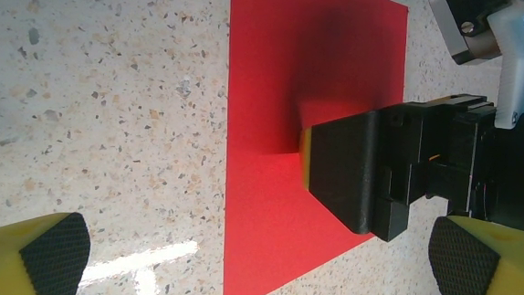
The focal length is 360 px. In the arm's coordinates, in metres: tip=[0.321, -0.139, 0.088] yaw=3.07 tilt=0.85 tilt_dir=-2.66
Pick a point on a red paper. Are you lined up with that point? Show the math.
Red paper: at (317, 56)
Where the gripper would land, going straight down: (129, 173)
Offset right in the picture ≈ 0.125 m
Offset up in the picture ≈ 0.055 m
Picture right, in the arm's axes = (cos(yaw), sin(yaw)) = (cos(3.07), sin(3.07)) = (-0.997, 0.072)
Picture up, in the arm's axes = (-sin(yaw), cos(yaw)) = (-0.072, -0.997)
Move = offset right × picture right + offset up × picture up = 0.125 × (-0.997, 0.072) + 0.055 × (-0.072, -0.997) = (-0.129, -0.046) m
Target = tip + move = (0.321, -0.139) + (-0.129, -0.046) = (0.192, -0.185) m
Distance to move = √((-0.129)² + (-0.046)²) = 0.137 m
Lined up (within 0.02 m)? 0.137 ≥ 0.02, so no
